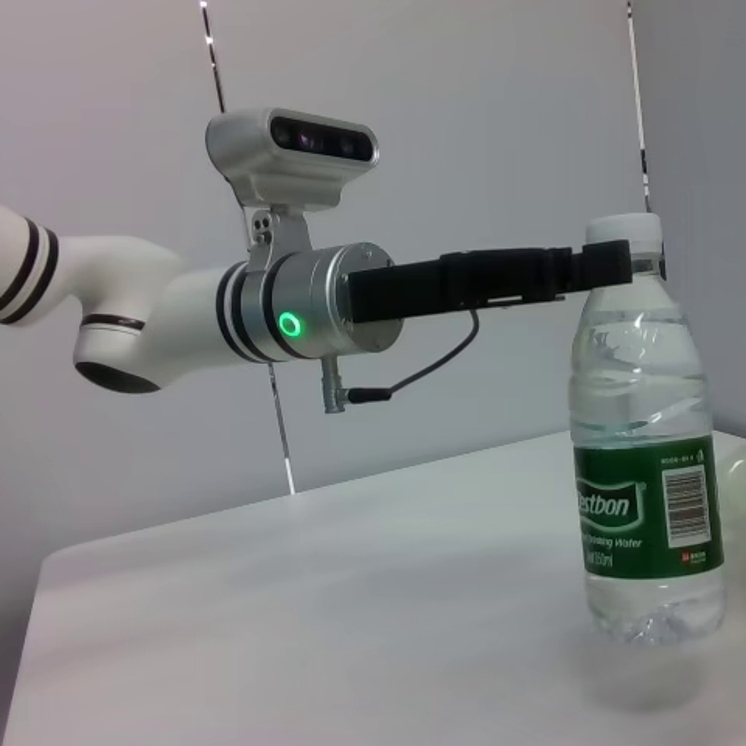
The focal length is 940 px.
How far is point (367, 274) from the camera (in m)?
0.45
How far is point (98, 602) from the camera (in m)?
0.67
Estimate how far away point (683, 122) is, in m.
0.89
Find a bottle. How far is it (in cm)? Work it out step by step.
Pixel: (642, 426)
Edges: (623, 214), (659, 644)
Size in pixels = √((659 − 623)² + (644 − 214)²) = 432 px
Actual size ≈ 17.8 cm
Depth = focal length × actual size / size in pixels = 940 × 17.8 / 432 = 38.7 cm
